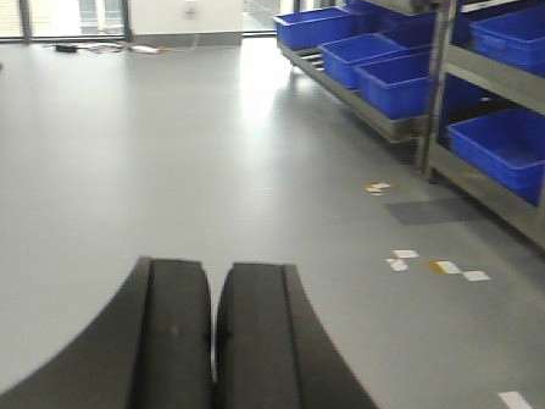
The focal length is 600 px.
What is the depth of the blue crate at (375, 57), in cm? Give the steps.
Physical span ≈ 39.8 cm
Endpoints: (325, 70), (405, 50)
Apparent span = √((405 − 325)² + (70 − 50)²) = 82 px
Depth = focal length × physical span / apparent span = 600 × 39.8 / 82 = 291.2 cm
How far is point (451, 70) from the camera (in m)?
2.222
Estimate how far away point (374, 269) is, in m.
1.862
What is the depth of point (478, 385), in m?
1.423
